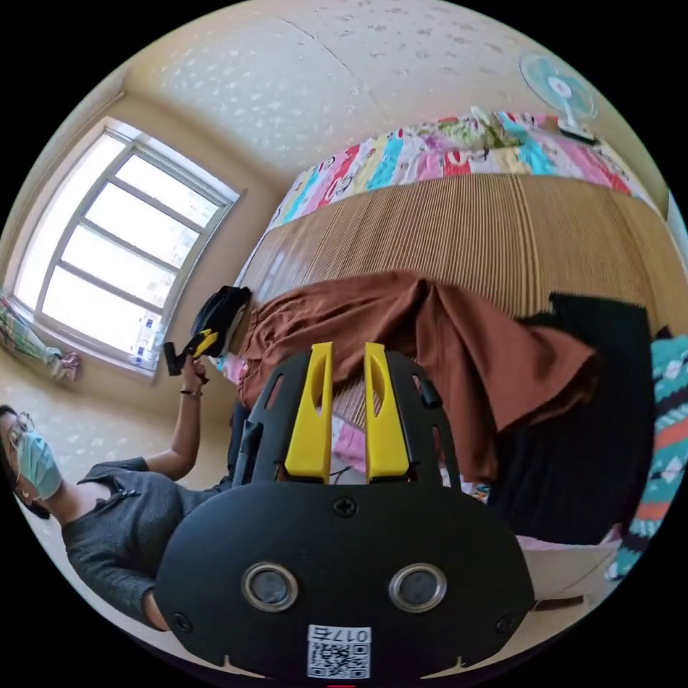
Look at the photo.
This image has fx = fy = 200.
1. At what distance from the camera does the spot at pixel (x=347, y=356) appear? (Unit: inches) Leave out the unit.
18.6
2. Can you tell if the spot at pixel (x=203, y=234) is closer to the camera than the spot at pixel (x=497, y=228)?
no
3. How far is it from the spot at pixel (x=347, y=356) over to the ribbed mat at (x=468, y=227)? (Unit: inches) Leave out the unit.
18.0
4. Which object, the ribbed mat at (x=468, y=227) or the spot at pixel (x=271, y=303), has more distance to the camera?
spot at pixel (x=271, y=303)
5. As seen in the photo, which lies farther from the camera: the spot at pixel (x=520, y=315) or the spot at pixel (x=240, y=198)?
spot at pixel (x=240, y=198)
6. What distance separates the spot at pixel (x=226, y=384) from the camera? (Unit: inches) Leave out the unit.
71.6
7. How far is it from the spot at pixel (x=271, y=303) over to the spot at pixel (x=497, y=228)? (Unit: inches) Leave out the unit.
30.0
